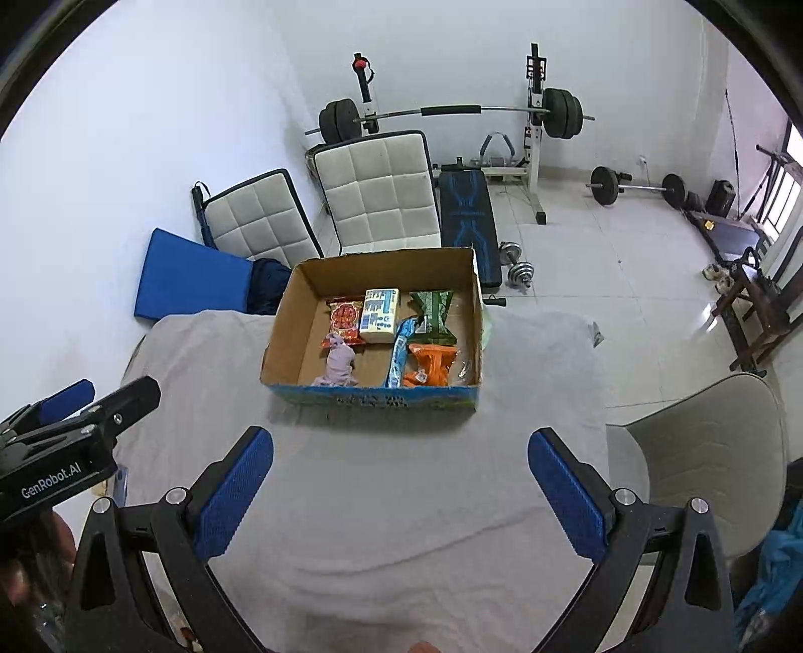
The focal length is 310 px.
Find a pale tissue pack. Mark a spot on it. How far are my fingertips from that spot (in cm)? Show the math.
Where the fingertips would meet: at (404, 424), depth ≈ 12.9 cm
Pale tissue pack: at (380, 321), depth ≈ 52.3 cm
Ahead = object depth - fingertip depth = 52.3 - 12.9 = 39.4 cm
Right of the fingertips ≈ -3.7 cm
Down from the fingertips ≈ -6.7 cm
Total distance = √(ahead² + right² + down²) = √(39.4² + (-3.7)² + (-6.7)²) = 40.1 cm
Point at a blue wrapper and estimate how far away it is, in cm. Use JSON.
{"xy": [398, 358], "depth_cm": 50.5}
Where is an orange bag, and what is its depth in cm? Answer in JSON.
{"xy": [433, 363], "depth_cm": 45.9}
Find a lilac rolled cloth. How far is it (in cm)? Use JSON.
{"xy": [338, 363], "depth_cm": 49.0}
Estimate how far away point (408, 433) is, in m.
0.46
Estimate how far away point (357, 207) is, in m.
1.03
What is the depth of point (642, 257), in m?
1.39
